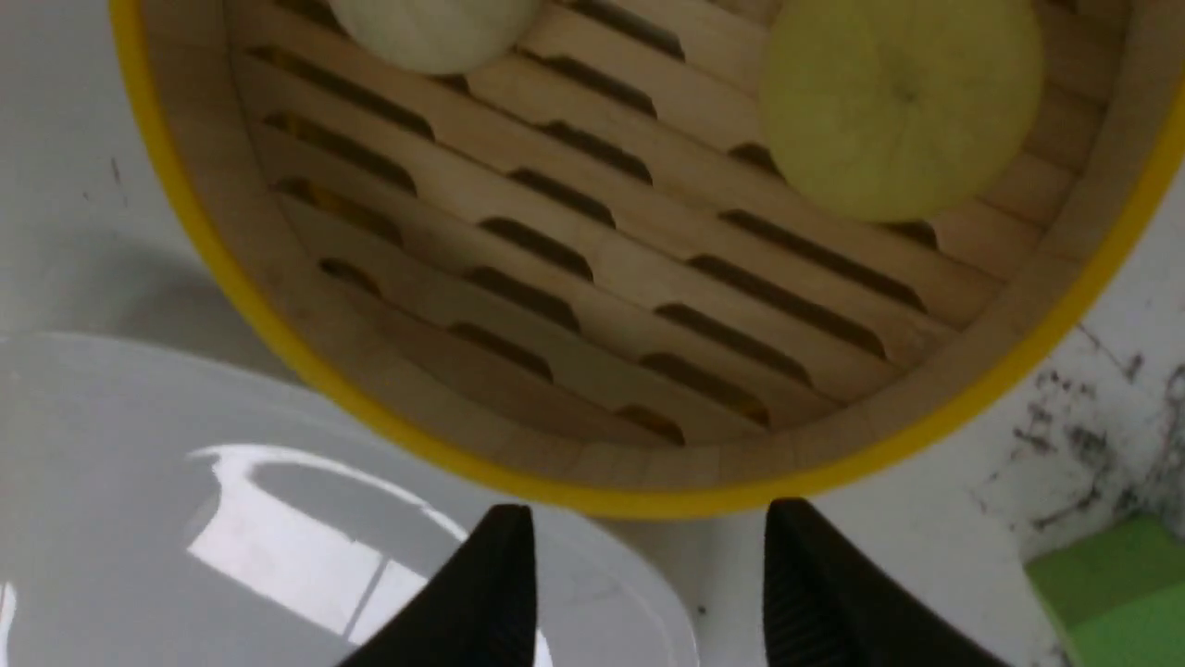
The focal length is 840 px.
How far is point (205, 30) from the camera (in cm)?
19.6
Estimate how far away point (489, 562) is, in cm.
9.6
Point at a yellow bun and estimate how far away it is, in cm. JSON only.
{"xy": [903, 80], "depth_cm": 16.4}
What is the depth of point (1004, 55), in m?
0.163
